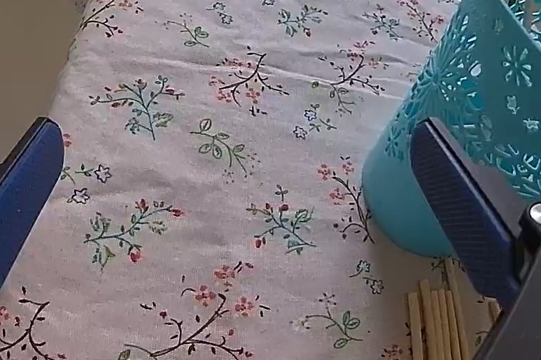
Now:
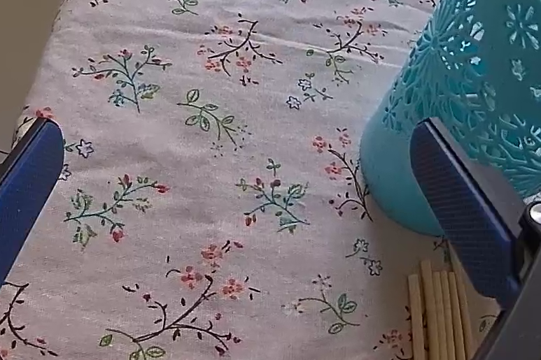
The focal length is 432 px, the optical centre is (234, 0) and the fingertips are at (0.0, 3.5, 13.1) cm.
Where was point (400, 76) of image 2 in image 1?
[402, 108]
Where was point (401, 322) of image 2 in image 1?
[402, 337]
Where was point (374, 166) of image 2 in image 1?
[376, 192]
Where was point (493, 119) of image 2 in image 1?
[489, 148]
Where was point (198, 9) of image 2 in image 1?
[209, 41]
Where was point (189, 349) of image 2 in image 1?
out of view
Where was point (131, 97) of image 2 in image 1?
[146, 125]
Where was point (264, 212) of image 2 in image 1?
[273, 235]
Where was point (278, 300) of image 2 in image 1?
[286, 317]
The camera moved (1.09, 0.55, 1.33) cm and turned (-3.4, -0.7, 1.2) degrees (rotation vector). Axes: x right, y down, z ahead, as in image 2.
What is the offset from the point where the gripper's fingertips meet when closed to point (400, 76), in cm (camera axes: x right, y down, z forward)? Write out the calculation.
Same point in image 1: (402, 108)
Lens distortion: too large to triangulate
Depth by eye ≈ 21.5 cm
Right of the camera ≈ 8.8 cm
Down from the camera ≈ 4.1 cm
Offset = (right, down, depth) − fingertips = (8.8, 4.1, 21.5) − (0.0, 3.5, 13.1) = (8.8, 0.6, 8.4) cm
Between the fingers? no
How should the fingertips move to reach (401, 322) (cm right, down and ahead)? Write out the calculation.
Same point in image 1: (402, 337)
Lens distortion: too large to triangulate
Depth by eye ≈ 16.4 cm
Right of the camera ≈ 8.7 cm
Down from the camera ≈ 16.7 cm
Offset = (right, down, depth) − fingertips = (8.7, 16.7, 16.4) − (0.0, 3.5, 13.1) = (8.7, 13.2, 3.3) cm
Between the fingers? no
